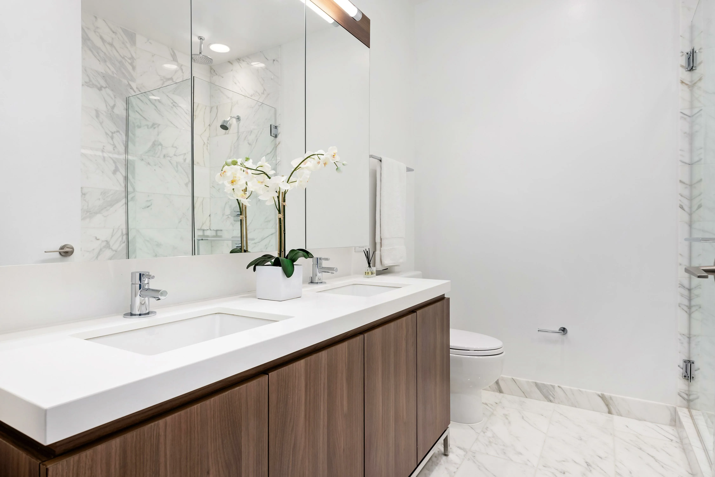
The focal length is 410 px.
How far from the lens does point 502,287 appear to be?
255cm

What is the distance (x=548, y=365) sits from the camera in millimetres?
2406

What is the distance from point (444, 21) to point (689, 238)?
196cm

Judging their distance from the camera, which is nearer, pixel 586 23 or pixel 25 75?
pixel 25 75

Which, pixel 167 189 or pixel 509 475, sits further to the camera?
pixel 509 475

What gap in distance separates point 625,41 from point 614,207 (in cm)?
91

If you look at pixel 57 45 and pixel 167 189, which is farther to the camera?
pixel 167 189

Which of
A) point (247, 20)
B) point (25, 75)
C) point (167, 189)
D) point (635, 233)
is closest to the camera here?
point (25, 75)

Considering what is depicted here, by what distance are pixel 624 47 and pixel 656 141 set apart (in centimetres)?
55

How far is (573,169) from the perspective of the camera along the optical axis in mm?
2348

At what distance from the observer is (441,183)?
2.76m

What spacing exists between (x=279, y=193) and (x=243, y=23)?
625mm

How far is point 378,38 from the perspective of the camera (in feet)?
7.93

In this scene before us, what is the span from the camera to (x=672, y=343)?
2.11 m

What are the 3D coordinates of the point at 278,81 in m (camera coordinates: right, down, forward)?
(-0.31, -0.62, 1.60)

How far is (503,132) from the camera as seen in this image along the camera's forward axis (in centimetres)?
255

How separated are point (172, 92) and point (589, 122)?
2.18 meters

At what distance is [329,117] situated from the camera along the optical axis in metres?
1.94

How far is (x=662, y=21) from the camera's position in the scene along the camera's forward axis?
6.98 feet

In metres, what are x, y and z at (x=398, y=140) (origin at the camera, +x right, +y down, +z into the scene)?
(0.27, -0.64, 2.67)

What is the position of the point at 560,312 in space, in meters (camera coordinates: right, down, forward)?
(1.19, 0.44, 2.38)

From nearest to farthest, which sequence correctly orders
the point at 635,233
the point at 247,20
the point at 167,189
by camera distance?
the point at 167,189
the point at 247,20
the point at 635,233

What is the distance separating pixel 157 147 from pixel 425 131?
6.70ft
